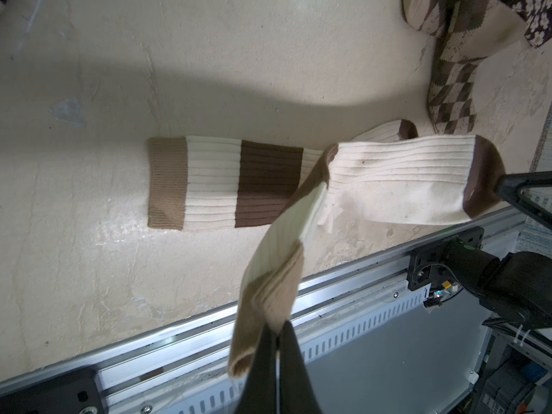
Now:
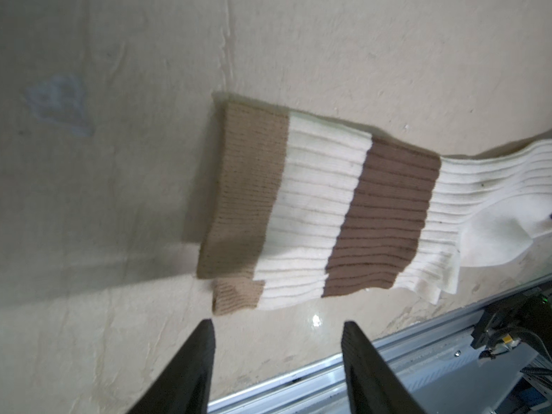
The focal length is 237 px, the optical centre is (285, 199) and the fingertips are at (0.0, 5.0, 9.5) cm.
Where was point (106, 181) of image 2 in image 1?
[94, 152]
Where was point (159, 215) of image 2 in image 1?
[125, 172]
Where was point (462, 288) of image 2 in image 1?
[375, 231]
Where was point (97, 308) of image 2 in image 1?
[93, 234]
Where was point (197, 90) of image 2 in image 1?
[139, 99]
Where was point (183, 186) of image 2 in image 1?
[137, 153]
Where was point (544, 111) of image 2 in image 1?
[383, 93]
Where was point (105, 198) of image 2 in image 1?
[94, 161]
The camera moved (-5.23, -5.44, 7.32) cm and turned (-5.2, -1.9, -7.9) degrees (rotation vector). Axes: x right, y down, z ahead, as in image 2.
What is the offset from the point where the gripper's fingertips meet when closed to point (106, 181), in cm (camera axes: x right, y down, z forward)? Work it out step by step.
Same point in image 1: (94, 152)
Lens distortion: small
Corrected for the turn = (94, 152) rotated by (5.2, 1.9, 7.9) degrees = (111, 105)
Shift in y = 105 - 181 = -76 px
Pixels from centre = 105 - 199 = -94 px
Depth = (focal length * move down - pixels from centre * move ahead) / shift = (237 * (-5.44) - (-94) * 7.32) / (-76) = (-1289.28 - (-688.08)) / (-76) = -601.2 / (-76) = 7.9 cm
Right of the camera = (x - centre x) * depth / focal length = (106 - 285) * 7.9 / 237 = -6.0 cm
Down from the camera = (y - centre y) * depth / focal length = (181 - 199) * 7.9 / 237 = -0.6 cm
From the fingertips = (right, down, depth) - fingertips = (-6.0, -0.6, 7.9) - (0.0, 5.0, 9.5) = (-6.0, -5.6, -1.6) cm
Would the fingertips close on that exact spot? no
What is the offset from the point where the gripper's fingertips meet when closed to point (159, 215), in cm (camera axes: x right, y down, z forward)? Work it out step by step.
Same point in image 1: (125, 172)
Lens distortion: small
Corrected for the turn = (125, 172) rotated by (5.2, 1.9, 7.9) degrees = (140, 130)
Shift in y = 130 - 215 = -85 px
Pixels from centre = 130 - 199 = -69 px
Depth = (focal length * move down - pixels from centre * move ahead) / shift = (237 * (-5.44) - (-69) * 7.32) / (-85) = (-1289.28 - (-505.08)) / (-85) = -784.2 / (-85) = 9.2 cm
Right of the camera = (x - centre x) * depth / focal length = (159 - 285) * 9.2 / 237 = -4.9 cm
Down from the camera = (y - centre y) * depth / focal length = (215 - 199) * 9.2 / 237 = 0.6 cm
From the fingertips = (right, down, depth) - fingertips = (-4.9, 0.6, 9.2) - (0.0, 5.0, 9.5) = (-4.9, -4.4, -0.3) cm
Would the fingertips close on that exact spot? no
